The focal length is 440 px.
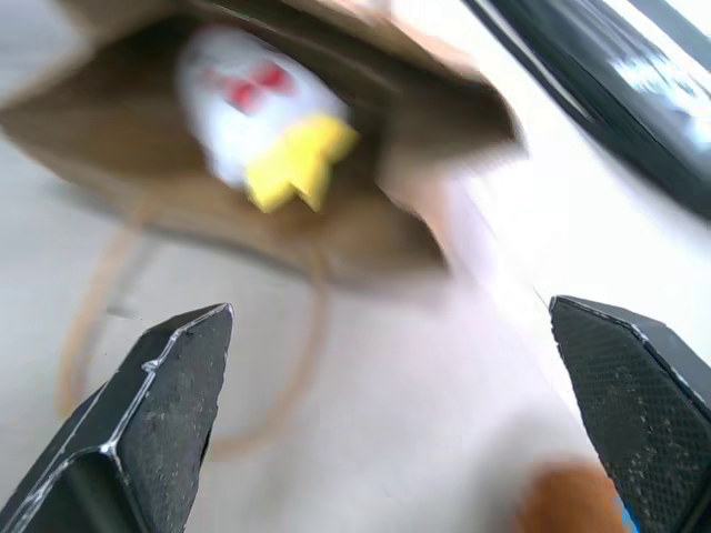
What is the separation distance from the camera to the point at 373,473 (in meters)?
0.158

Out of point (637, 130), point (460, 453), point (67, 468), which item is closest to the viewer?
point (67, 468)

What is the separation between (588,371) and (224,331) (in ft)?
0.250

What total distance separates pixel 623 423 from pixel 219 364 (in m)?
0.078

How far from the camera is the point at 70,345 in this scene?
147mm

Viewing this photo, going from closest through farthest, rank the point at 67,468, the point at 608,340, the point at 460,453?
1. the point at 67,468
2. the point at 608,340
3. the point at 460,453

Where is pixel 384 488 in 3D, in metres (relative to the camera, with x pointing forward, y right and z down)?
(0.157, 0.013, 0.080)

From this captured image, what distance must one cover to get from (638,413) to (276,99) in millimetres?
162

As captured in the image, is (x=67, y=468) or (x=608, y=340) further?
(x=608, y=340)

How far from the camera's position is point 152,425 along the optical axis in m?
0.064

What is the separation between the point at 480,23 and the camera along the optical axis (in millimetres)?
433

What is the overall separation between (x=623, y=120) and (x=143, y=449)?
434 mm

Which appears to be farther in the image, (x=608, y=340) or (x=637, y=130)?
(x=637, y=130)

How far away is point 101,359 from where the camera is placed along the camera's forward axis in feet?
0.485

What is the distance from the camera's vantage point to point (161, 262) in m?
0.175

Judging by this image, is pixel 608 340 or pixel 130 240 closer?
pixel 608 340

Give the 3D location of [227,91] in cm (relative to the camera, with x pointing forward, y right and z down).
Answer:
(17.9, -5.0, -7.2)

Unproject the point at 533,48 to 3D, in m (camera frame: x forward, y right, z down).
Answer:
(0.429, 0.183, -0.217)

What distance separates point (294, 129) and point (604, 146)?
325 millimetres

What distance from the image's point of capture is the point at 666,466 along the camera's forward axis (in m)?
0.065

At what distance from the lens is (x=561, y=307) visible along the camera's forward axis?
0.314 feet

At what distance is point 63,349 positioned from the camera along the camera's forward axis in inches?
5.72

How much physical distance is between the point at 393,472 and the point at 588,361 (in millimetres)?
100
